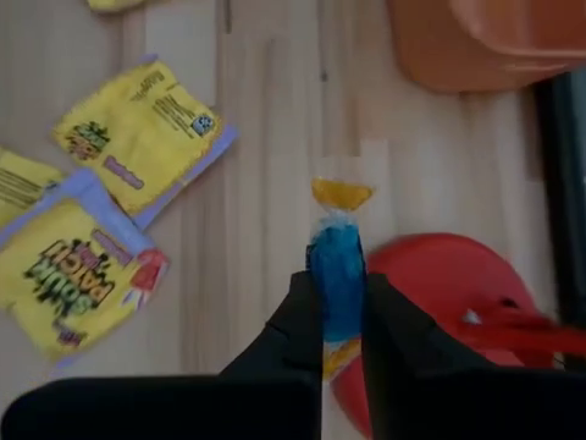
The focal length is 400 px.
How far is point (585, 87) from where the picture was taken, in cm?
~31.6 cm
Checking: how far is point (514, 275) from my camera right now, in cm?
~26.0 cm
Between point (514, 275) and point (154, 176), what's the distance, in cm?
~23.5 cm
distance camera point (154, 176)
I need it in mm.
~225 mm
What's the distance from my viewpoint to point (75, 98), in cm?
~23.2 cm
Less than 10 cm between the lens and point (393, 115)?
no
